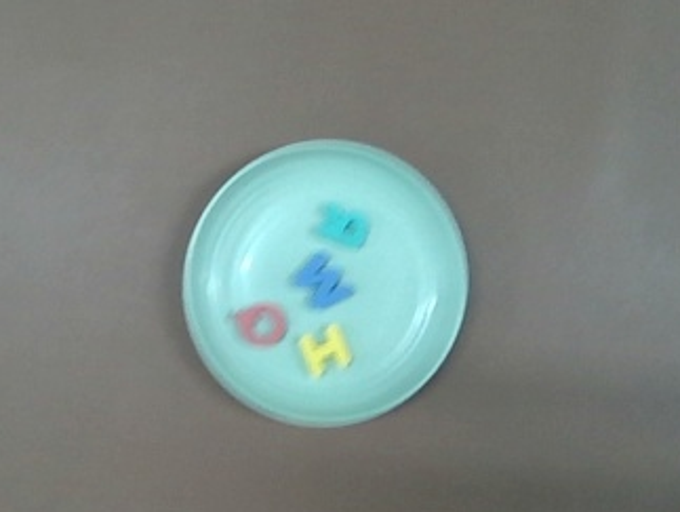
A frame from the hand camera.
how far away is the surface at (655, 483) from the camera in this shot
I need it in centimetres. Number only.
63.1
How much distance separates the camera from the surface at (251, 112)? I need it in centimetres. Number only.
60.5
Using depth, how far is the surface at (89, 323) from the surface at (255, 312)? I need it in centimetres. Number only.
12.3
How far off is the surface at (390, 135) from whoever took this picture? I need it in centimetres. Number only.
61.7
please estimate depth for the surface at (615, 475)
I need it in centimetres. Number only.
62.8
How far is the surface at (89, 323) from where the picture was taken? I need it in centimetres. Number only.
58.4
the camera and the surface at (255, 312) more than 150 centimetres apart? Return a boolean.
False
How far off is the surface at (580, 114) from whoever took this picture? I need it in centimetres. Number only.
63.5
